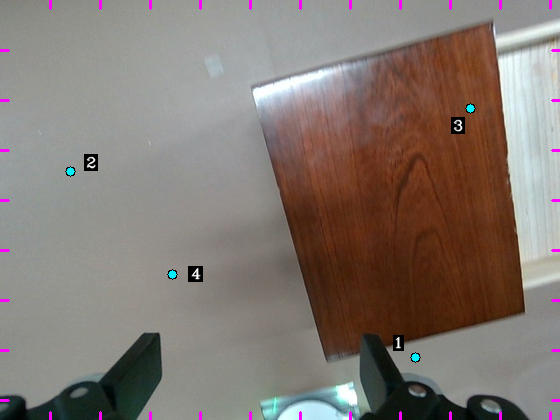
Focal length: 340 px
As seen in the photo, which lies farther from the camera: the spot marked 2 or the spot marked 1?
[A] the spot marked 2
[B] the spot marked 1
B
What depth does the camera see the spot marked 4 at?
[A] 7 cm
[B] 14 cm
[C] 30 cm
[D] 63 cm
D
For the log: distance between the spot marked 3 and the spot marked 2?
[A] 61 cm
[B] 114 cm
A
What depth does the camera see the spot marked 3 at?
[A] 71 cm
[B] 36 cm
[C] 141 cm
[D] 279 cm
B
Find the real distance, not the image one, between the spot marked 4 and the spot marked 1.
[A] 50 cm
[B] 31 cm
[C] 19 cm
A
